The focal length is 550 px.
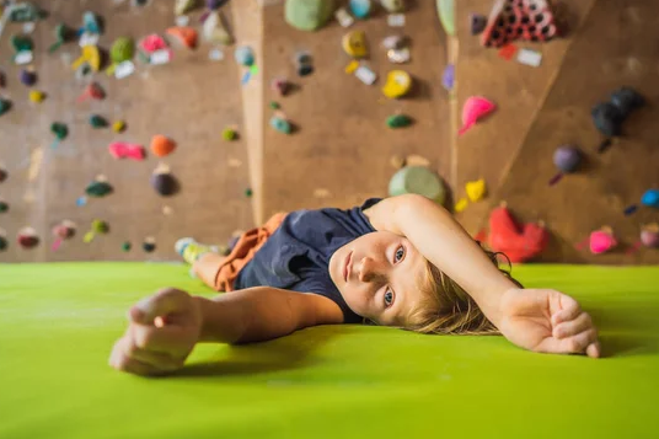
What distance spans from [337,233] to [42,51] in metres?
2.68

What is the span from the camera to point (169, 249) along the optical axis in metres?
2.91

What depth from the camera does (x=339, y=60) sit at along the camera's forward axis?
266 cm

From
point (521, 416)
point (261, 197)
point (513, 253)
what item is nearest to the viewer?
point (521, 416)

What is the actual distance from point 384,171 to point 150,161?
127cm

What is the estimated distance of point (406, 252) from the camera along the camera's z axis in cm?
91

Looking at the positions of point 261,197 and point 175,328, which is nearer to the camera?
point 175,328

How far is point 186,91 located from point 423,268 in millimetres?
2348

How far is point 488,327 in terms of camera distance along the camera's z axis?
885 millimetres

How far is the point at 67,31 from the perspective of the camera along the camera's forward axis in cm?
305

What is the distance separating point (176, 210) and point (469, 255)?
235 centimetres

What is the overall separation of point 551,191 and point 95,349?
2083mm

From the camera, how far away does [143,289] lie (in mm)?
1522

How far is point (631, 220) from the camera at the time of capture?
2.31m

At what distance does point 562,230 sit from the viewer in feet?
7.71

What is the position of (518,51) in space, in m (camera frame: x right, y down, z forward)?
(0.81, -0.72, 2.36)

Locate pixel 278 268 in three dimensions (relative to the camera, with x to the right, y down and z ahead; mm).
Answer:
(-112, 108, 1204)

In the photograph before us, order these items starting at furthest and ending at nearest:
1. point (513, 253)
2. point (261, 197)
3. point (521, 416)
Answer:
point (261, 197), point (513, 253), point (521, 416)

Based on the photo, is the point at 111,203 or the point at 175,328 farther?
the point at 111,203

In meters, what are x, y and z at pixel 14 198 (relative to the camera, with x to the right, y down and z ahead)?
(-1.78, -0.12, 3.09)

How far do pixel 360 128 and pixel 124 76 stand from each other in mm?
1350

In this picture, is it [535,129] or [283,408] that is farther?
[535,129]

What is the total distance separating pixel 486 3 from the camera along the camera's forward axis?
94.2 inches
